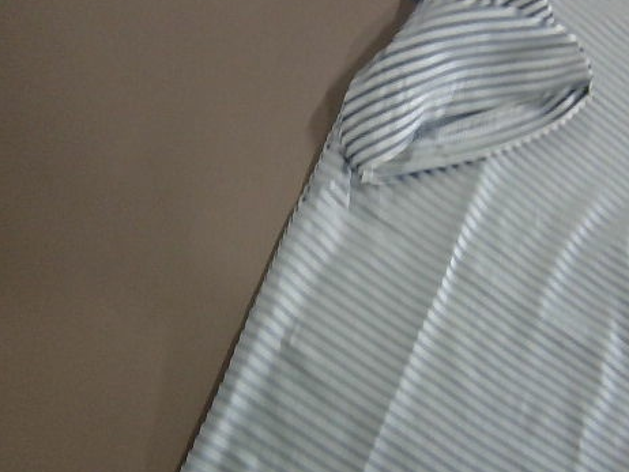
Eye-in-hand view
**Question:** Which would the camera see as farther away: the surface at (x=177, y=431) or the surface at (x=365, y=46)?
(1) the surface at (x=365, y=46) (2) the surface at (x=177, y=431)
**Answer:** (1) the surface at (x=365, y=46)

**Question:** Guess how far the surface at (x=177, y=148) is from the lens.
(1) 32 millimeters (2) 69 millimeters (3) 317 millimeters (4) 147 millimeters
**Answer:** (3) 317 millimeters

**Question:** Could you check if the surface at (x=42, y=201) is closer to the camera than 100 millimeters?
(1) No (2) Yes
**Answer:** (1) No

